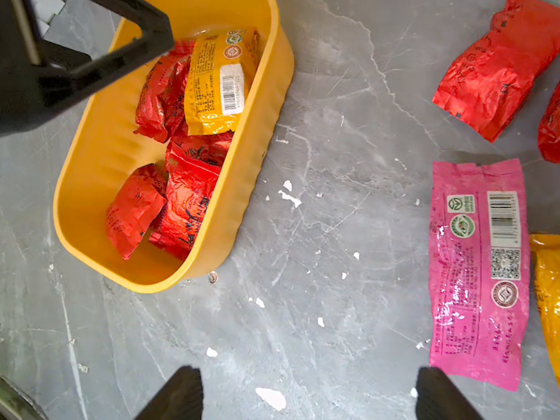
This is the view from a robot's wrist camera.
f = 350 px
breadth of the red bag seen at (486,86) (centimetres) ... 4.1
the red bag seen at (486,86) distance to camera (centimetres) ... 23.8
